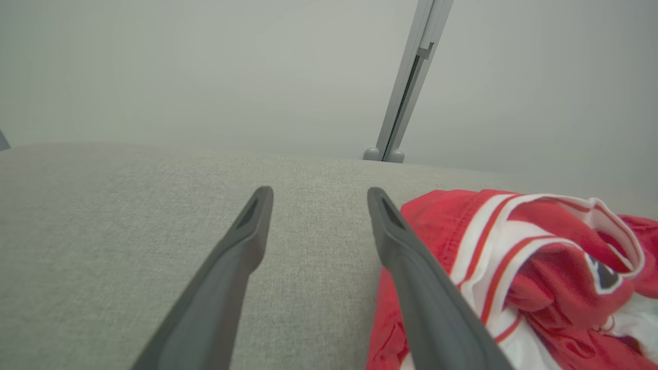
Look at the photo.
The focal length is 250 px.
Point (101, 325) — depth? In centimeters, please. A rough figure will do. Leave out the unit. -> 14
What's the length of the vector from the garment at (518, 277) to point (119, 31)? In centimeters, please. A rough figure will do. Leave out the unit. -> 71
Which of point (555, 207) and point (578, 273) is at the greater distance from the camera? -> point (555, 207)
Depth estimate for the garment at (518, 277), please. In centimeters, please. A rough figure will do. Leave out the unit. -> 13
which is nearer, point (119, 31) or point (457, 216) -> point (457, 216)
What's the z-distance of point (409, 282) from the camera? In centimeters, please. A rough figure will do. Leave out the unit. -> 7
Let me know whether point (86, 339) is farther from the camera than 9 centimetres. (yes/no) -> Yes
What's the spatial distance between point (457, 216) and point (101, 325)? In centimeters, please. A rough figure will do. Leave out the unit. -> 23
